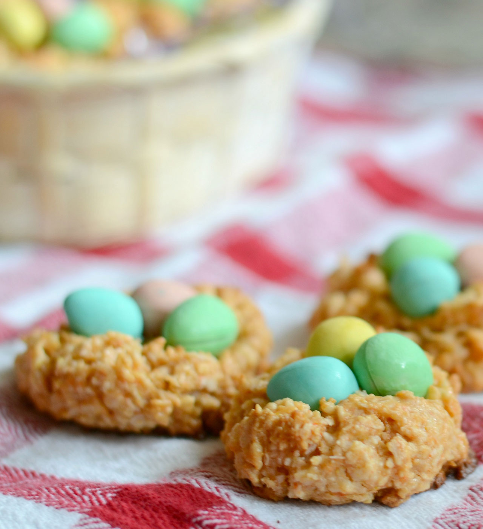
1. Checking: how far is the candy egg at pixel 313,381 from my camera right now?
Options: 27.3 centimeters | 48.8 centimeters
27.3 centimeters
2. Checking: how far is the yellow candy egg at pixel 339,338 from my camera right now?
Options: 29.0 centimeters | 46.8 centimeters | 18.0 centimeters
29.0 centimeters
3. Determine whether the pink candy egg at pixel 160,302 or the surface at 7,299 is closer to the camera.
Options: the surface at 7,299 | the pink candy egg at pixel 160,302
the pink candy egg at pixel 160,302
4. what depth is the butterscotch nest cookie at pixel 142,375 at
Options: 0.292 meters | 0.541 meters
0.292 meters
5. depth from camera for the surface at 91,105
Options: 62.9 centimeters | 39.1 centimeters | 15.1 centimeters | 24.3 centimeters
39.1 centimeters
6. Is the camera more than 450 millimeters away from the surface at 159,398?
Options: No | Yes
No
